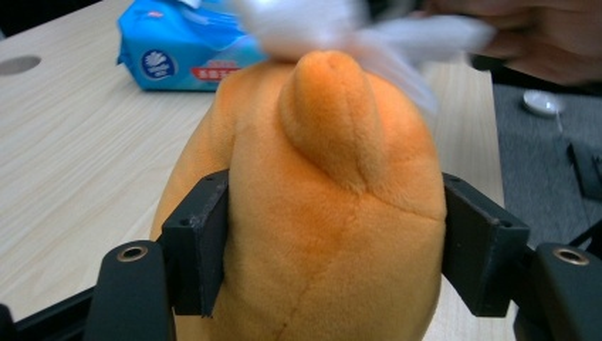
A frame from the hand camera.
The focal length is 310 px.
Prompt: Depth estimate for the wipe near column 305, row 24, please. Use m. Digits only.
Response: 0.102

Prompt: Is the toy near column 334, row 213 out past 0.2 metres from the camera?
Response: No

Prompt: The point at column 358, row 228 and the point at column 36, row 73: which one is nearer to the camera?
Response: point at column 358, row 228

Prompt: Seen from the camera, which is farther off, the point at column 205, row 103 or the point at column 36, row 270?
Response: point at column 205, row 103

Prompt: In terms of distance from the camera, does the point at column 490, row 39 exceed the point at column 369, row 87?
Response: Yes

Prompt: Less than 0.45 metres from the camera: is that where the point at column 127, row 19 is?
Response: Yes

